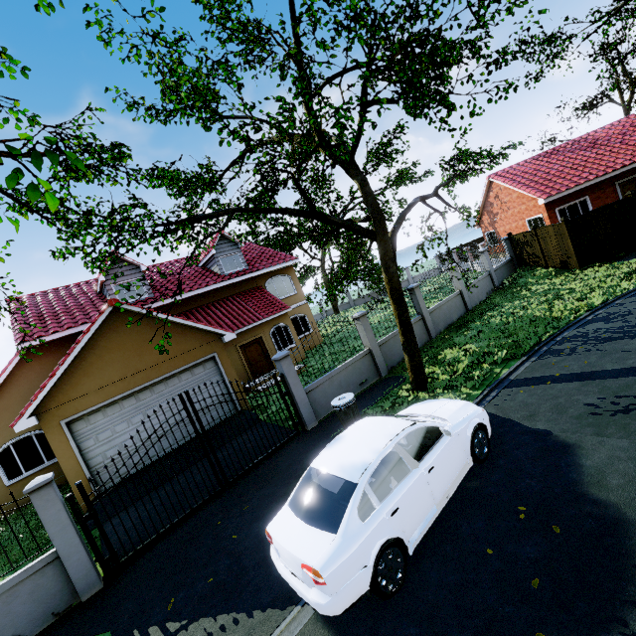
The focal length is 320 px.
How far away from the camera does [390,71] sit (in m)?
8.83

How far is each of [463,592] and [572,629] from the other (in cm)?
104

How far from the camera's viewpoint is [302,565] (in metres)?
3.85

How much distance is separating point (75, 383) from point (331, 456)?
30.4 ft

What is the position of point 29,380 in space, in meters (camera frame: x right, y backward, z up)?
(-12.57, -13.85, -2.71)

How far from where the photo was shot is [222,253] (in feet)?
65.5

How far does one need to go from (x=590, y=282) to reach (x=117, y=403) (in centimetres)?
1826

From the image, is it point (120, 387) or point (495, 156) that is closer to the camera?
point (120, 387)

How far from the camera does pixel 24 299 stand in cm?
1731

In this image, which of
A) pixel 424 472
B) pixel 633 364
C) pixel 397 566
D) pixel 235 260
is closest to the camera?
pixel 397 566

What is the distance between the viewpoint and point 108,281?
16.2 meters

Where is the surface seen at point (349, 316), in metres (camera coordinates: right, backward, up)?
(3.21, -32.56, 0.15)

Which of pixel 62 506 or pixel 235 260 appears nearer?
pixel 62 506

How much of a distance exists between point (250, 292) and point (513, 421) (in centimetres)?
1668

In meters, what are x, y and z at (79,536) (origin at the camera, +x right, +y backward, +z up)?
(-4.72, -6.28, -4.31)

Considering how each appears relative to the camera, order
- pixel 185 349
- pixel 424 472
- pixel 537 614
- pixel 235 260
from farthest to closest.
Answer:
pixel 235 260 → pixel 185 349 → pixel 424 472 → pixel 537 614

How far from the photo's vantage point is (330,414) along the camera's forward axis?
33.4 feet

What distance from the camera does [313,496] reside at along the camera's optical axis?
4.93 metres

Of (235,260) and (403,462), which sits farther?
(235,260)

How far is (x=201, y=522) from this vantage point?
7.15m

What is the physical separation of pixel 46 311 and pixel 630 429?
21430mm

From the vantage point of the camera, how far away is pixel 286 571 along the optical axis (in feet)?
14.0

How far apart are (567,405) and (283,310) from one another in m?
14.7
